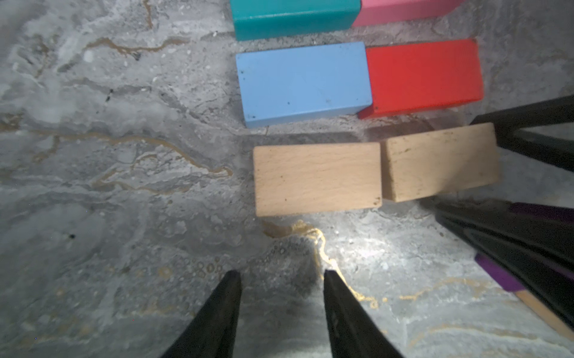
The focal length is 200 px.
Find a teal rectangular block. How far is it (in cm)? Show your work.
Pixel: (264, 19)
Edge pixels: (233, 20), (354, 20)
Size in pixels = 354 − 233 = 121 px
Physical size ≈ 5.9 cm
Distance from the camera = focal length × physical size / size in pixels = 200 × 5.9 / 121 = 9.8 cm
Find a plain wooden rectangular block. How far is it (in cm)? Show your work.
Pixel: (309, 178)
Edge pixels: (254, 181), (380, 176)
Size in pixels = √((380 − 254)² + (181 − 176)²) = 126 px
Physical size ≈ 5.8 cm
Distance from the camera = focal length × physical size / size in pixels = 200 × 5.8 / 126 = 9.2 cm
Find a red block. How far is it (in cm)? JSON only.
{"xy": [423, 76], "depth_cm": 9.6}
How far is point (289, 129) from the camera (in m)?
0.10
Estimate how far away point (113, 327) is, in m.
0.09
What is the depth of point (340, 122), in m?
0.11
